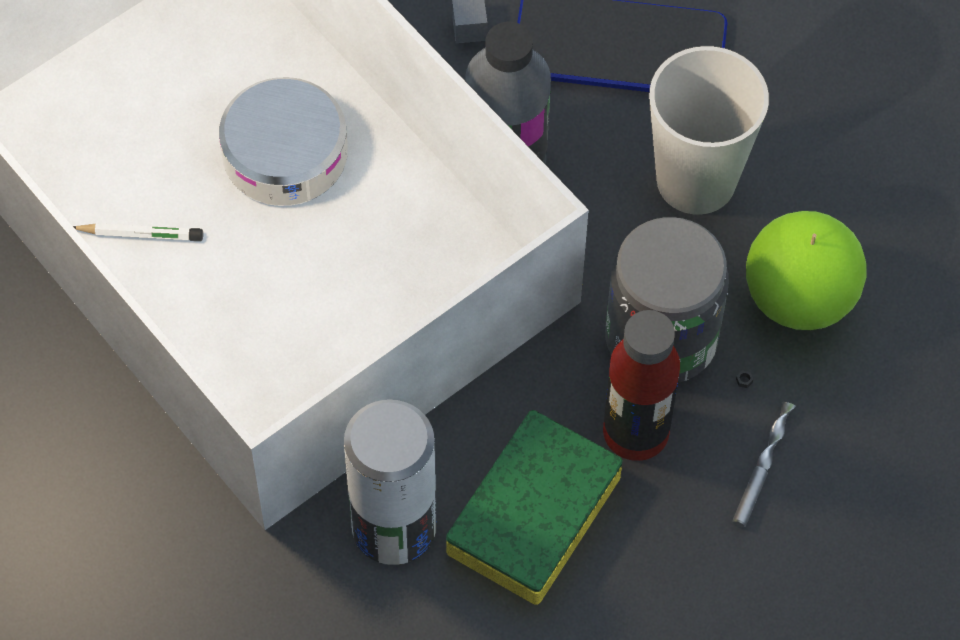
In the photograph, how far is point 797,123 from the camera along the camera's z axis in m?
1.794

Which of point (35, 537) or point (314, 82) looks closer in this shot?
point (35, 537)

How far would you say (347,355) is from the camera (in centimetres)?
170.5

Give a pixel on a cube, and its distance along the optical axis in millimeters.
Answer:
(469,20), 1806 millimeters

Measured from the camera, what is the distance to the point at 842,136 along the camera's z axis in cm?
179.0

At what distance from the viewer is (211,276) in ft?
5.682

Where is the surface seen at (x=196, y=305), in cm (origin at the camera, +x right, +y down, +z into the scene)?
(-18.6, -1.0, 172.2)

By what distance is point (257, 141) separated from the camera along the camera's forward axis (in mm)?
1740

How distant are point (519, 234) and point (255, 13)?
0.260 m

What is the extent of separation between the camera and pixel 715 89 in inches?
68.01

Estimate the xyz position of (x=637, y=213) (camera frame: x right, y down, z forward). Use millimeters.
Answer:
(106, -72, 1760)

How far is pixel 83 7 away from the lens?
5.881 ft

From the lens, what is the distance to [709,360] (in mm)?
1696

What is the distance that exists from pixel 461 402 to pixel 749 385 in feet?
0.614

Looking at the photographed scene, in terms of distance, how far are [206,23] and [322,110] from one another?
131 millimetres

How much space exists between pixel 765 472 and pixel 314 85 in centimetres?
40.1

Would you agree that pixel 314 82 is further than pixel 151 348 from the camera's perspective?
Yes
